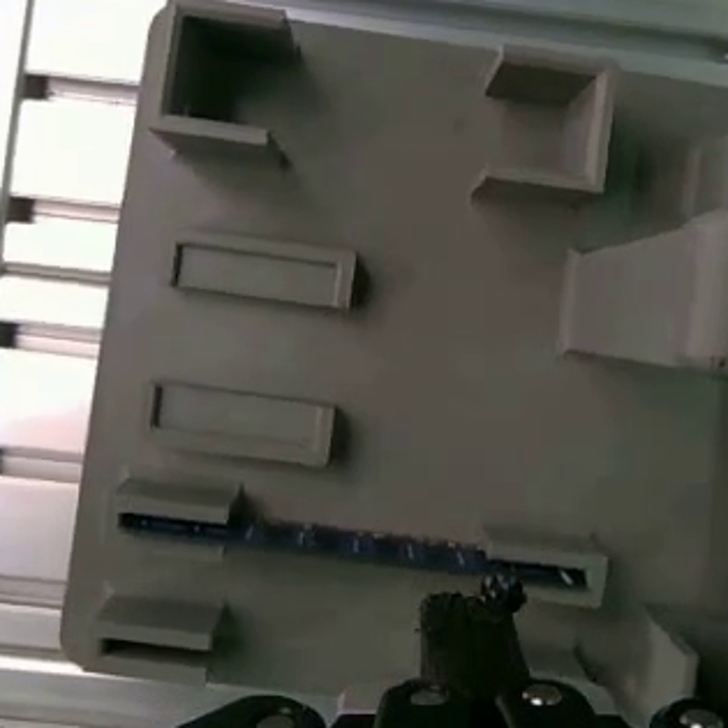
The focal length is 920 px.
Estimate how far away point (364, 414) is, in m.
0.28
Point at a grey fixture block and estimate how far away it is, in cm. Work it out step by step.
Pixel: (213, 262)
Opposite edges: (174, 257), (355, 282)
Span in the image = √((355 − 174)² + (282 − 257)²) = 183 px
Real span ≈ 5.5 cm
Depth = focal length × real span ÷ span in the image = 920 × 5.5 ÷ 183 = 27.7 cm
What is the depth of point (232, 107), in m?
0.28
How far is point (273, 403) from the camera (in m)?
0.27
